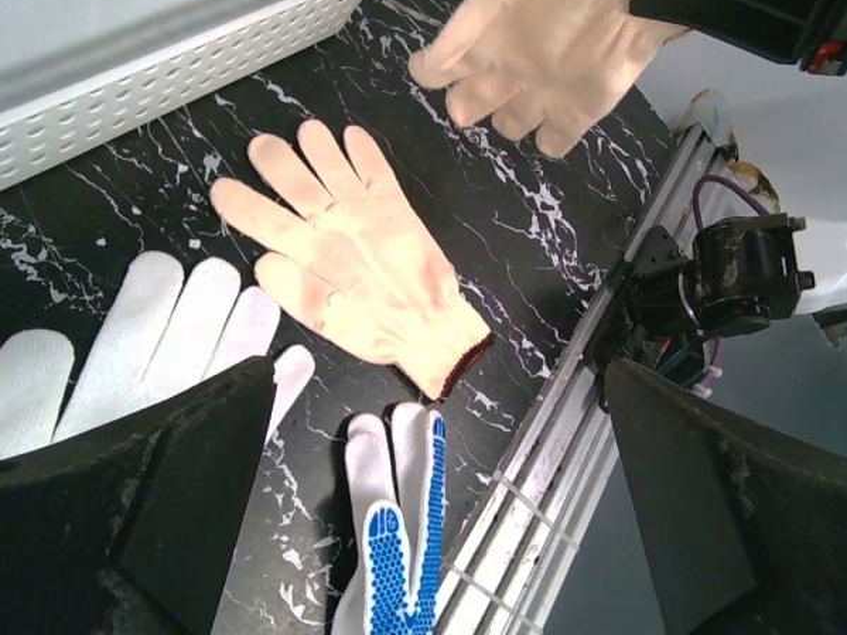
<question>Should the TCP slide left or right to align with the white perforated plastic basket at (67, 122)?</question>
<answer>My answer: left.</answer>
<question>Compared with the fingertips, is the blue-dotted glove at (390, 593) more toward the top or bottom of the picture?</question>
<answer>The blue-dotted glove at (390, 593) is nearer the bottom of the picture than the fingertips.</answer>
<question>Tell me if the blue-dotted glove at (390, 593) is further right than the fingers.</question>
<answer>no</answer>
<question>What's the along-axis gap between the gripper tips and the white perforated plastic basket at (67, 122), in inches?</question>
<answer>Approx. 6.1 in.</answer>
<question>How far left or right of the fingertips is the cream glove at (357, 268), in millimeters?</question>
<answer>Looks like 58 mm to the left.</answer>
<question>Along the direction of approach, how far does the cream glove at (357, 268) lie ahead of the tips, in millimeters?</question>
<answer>176 mm along the approach axis.</answer>
